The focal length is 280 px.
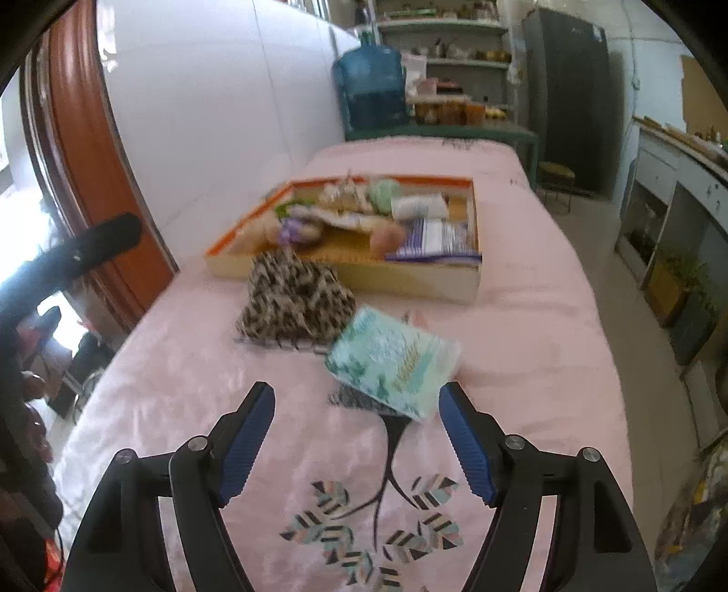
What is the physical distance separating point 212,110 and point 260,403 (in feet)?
1.77

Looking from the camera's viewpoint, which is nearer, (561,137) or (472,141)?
(472,141)

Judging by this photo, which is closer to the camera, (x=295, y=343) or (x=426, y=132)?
(x=295, y=343)

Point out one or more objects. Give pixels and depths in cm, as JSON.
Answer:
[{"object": "tray", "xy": [473, 278], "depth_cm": 20.8}, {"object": "teal tissue pack", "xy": [394, 364], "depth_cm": 16.5}]

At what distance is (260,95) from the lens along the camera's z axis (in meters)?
0.48

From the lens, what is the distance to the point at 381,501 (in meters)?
0.13

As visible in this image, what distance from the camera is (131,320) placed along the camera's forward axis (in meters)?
0.34

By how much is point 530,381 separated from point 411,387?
3.60 inches

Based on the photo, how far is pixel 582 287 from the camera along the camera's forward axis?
0.22m

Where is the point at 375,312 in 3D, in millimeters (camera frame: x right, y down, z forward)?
(11, 0, 191)

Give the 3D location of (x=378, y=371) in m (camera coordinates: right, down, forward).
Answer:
(0.011, 0.036, 0.167)

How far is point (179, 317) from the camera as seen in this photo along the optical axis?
0.28 metres

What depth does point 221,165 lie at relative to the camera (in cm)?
43.1

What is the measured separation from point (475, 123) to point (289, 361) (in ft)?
3.84

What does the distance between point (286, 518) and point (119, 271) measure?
365mm

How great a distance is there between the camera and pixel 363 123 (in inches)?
40.00

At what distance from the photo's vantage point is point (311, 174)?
576 millimetres

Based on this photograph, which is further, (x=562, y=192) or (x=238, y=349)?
(x=562, y=192)
